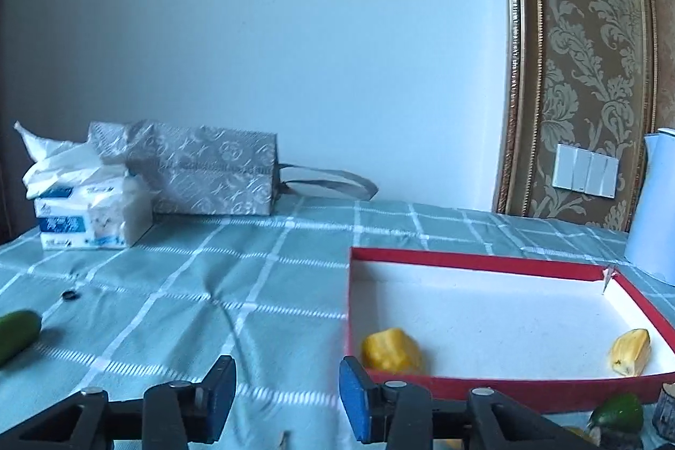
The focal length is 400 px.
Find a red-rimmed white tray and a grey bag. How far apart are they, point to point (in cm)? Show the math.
Red-rimmed white tray: at (528, 329), depth ~ 31.1 cm
Grey bag: at (205, 169), depth ~ 54.9 cm
Gap across the image ~ 38.7 cm
Depth gap = 54.9 - 31.1 = 23.8 cm
Distance = sqrt(gap across the image**2 + depth gap**2) = sqrt(38.7**2 + 23.8**2) = 45.4 cm
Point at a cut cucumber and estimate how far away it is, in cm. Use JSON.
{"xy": [8, 334], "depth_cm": 25.4}
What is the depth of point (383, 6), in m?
0.65
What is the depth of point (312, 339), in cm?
30.8
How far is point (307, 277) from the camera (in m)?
0.41
